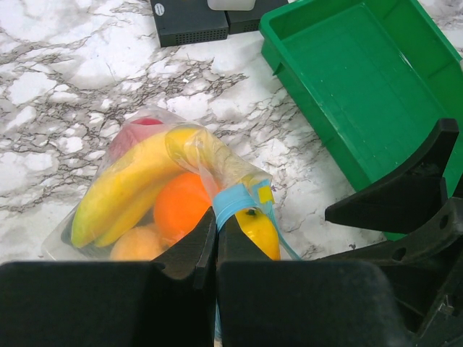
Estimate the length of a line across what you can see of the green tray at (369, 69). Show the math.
Real span ~ 24.0 cm
Opposite edges: (302, 111), (432, 21)
Apparent span = sqrt((432 - 302)**2 + (111 - 21)**2) = 158 px
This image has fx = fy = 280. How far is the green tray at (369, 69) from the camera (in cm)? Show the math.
Depth = focal length * real span / apparent span = 280 * 24.0 / 158 = 42.5 cm
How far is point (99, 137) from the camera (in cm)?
36.8
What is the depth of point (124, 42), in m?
0.403
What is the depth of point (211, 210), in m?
0.137
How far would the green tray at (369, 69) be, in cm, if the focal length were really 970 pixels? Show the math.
Depth = focal length * real span / apparent span = 970 * 24.0 / 158 = 147.3 cm
